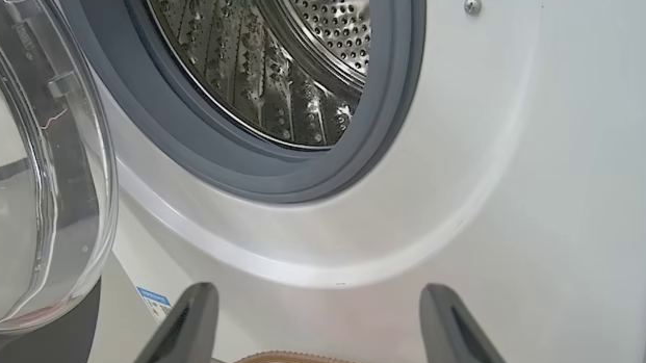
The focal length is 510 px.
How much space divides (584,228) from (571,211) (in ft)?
0.04

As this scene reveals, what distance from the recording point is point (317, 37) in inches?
27.17

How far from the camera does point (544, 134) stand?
27.8 centimetres

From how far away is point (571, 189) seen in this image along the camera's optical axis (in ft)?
0.94

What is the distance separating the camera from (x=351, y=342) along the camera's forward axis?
0.48 m

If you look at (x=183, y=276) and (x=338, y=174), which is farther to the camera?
(x=183, y=276)

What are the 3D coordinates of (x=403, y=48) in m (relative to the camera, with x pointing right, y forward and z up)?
(0.048, 0.314, 0.079)

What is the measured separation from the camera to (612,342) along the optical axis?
12.96 inches

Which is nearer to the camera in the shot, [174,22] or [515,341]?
[515,341]

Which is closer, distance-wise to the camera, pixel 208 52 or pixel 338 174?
pixel 338 174

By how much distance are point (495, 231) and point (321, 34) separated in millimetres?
437

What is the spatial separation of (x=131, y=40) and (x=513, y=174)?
15.15 inches

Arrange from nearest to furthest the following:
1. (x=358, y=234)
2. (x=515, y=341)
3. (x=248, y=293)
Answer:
1. (x=515, y=341)
2. (x=358, y=234)
3. (x=248, y=293)

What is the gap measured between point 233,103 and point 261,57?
117mm

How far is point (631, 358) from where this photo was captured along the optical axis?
0.33 meters

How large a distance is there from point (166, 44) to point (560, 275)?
42.9 cm

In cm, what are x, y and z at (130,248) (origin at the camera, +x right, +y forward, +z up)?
(-24.2, 62.8, -8.5)

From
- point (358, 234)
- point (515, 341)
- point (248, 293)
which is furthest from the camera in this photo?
point (248, 293)

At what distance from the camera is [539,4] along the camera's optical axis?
256mm

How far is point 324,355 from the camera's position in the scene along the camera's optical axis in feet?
1.71

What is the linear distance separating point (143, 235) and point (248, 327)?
165mm

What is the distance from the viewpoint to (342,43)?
2.198ft

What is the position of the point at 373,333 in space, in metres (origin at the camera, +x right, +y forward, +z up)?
(0.046, 0.455, -0.139)
